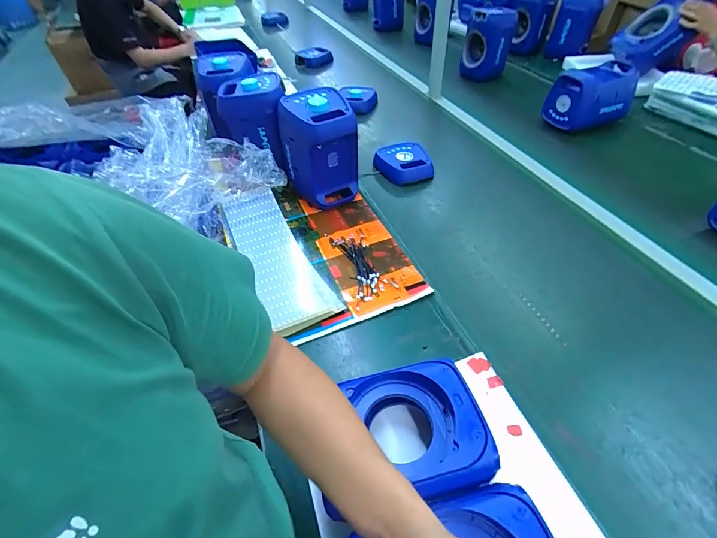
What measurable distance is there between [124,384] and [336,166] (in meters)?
0.734

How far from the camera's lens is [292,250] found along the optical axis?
2.630 feet

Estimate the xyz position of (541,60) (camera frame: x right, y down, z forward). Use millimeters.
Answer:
(785, -892, 1494)

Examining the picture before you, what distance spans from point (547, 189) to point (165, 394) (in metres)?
0.961

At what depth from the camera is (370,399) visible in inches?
20.31

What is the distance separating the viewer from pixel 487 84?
1.318 metres

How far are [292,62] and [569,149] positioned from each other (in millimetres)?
1187

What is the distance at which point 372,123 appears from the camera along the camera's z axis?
1.207 metres

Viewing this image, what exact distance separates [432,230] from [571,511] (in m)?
0.598

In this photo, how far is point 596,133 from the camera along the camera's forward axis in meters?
1.090

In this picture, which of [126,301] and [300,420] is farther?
[300,420]

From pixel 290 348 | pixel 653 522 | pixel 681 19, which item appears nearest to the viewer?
pixel 290 348

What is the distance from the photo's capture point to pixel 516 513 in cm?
39.0

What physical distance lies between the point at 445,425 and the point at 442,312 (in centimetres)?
25.7

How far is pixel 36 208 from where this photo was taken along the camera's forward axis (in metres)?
0.160

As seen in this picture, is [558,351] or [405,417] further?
[558,351]

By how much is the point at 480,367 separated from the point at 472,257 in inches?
11.44

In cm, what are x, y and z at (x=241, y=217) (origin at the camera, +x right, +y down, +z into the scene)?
(-28.5, -12.6, 84.6)

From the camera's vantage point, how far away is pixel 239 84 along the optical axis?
810 mm

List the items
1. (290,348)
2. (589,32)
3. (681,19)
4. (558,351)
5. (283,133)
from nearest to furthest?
(290,348) → (558,351) → (283,133) → (681,19) → (589,32)

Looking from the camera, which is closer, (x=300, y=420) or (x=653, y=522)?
(x=300, y=420)

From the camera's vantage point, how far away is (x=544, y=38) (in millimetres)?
1379

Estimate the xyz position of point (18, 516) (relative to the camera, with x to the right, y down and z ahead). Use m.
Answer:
(-0.130, 0.095, 0.133)
